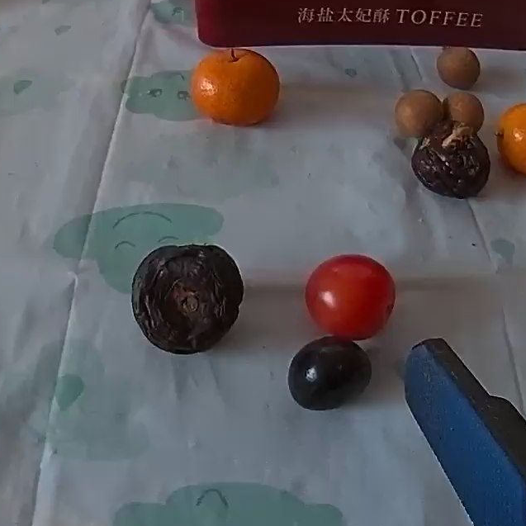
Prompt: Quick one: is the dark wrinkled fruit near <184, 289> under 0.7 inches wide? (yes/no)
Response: No.

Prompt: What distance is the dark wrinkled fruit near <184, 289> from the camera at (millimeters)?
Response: 164 millimeters from the camera.

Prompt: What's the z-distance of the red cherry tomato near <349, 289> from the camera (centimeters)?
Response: About 15.6 centimeters from the camera.

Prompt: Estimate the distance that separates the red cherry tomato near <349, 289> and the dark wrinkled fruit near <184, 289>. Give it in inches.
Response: Somewhere around 2.1 inches.

